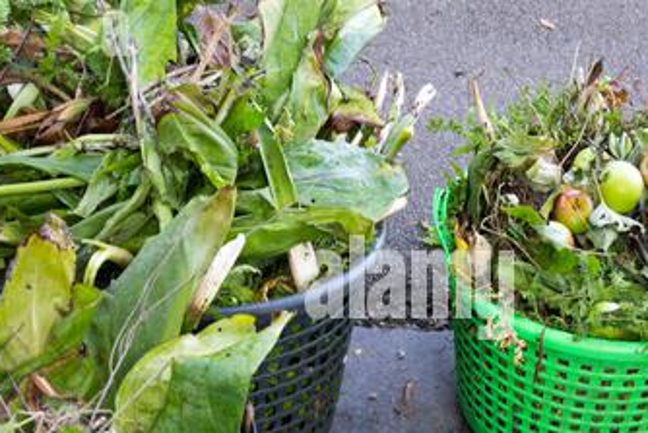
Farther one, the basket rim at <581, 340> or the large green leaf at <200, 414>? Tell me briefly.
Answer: I think the basket rim.
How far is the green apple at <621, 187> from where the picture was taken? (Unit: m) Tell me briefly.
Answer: Approximately 1.91 m.
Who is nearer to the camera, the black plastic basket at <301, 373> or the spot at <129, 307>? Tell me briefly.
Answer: Should be the spot at <129, 307>.
